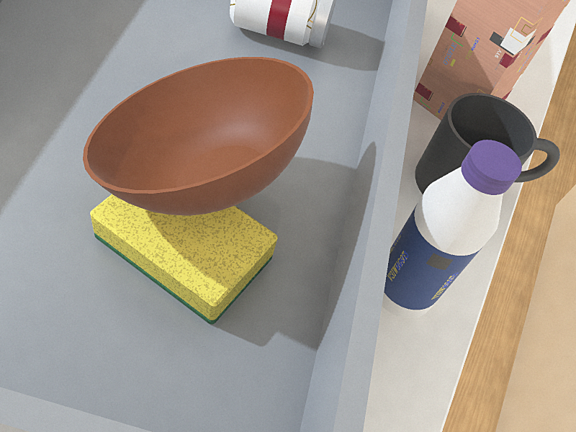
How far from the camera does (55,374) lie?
36.1 cm

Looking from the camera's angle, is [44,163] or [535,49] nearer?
[44,163]

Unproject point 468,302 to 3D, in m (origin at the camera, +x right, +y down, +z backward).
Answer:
(0.143, 0.068, -0.448)

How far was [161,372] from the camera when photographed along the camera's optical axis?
0.37 meters

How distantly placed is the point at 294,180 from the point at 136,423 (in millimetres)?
230

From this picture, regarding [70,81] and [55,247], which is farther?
[70,81]

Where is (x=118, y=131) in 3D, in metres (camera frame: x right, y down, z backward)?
(-0.125, -0.062, -0.416)

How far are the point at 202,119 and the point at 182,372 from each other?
0.633ft

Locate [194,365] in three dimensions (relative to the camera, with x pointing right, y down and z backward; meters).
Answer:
(-0.063, 0.100, -0.379)

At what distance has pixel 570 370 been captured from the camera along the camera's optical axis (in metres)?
0.89

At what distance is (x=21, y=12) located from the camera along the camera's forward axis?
54.7 centimetres

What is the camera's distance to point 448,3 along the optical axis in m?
0.69

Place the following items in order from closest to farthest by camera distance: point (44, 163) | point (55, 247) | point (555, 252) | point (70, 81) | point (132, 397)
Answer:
point (132, 397) < point (55, 247) < point (44, 163) < point (70, 81) < point (555, 252)

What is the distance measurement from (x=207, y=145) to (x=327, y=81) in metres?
0.18

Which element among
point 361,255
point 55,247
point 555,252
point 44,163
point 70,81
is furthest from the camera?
point 555,252

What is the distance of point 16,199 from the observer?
1.405 feet

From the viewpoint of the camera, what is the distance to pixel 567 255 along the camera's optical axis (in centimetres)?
115.1

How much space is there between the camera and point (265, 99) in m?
0.43

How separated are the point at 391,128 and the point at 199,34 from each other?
285 millimetres

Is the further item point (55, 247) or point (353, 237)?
point (55, 247)

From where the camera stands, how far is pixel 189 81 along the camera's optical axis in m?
0.44

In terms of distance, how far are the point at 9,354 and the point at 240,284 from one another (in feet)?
0.51

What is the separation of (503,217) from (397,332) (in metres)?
0.16
